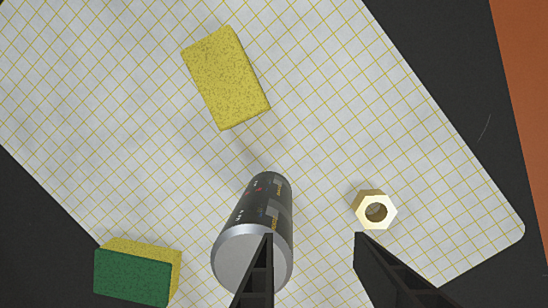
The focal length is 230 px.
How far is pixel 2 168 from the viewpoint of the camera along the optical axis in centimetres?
29.1

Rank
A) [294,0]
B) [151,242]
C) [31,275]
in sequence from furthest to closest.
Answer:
[31,275], [151,242], [294,0]

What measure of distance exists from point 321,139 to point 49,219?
0.369 m

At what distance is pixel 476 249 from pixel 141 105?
42.4 cm

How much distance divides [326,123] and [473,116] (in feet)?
0.500

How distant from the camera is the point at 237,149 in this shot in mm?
264

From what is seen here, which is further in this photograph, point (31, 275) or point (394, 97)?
point (31, 275)

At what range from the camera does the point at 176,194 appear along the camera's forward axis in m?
0.280

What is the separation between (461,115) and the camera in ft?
0.789

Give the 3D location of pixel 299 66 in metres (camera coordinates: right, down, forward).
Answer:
(0.027, -0.094, 0.242)

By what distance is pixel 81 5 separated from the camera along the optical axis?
247 mm

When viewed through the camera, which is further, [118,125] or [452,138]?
[118,125]

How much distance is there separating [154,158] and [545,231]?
1.397 meters

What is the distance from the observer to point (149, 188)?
0.281 m

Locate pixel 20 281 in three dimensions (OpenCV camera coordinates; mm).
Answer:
(-361, 181, 323)

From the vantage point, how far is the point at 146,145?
27.1cm

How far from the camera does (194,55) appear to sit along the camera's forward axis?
0.716 ft
